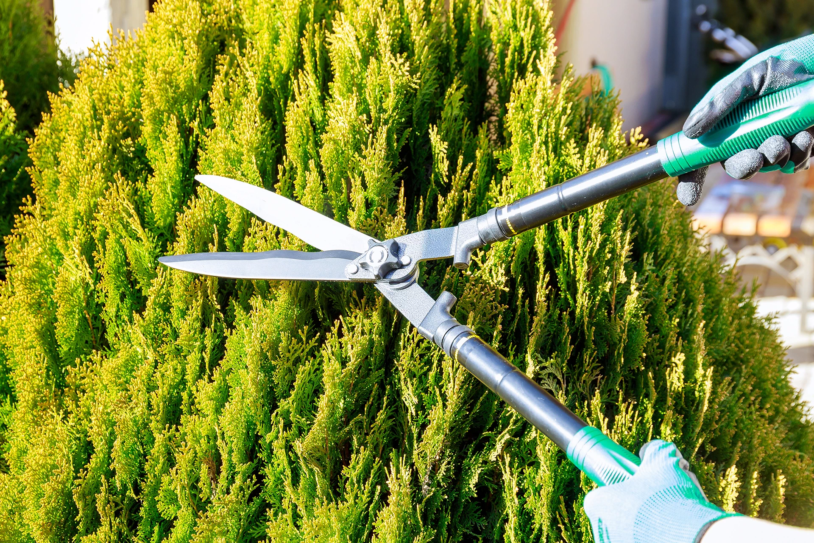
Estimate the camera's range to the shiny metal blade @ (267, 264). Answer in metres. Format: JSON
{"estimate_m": 1.131}
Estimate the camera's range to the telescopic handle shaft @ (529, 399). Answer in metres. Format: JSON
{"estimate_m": 0.971}
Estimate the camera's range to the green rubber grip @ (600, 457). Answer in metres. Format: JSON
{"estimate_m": 0.926}
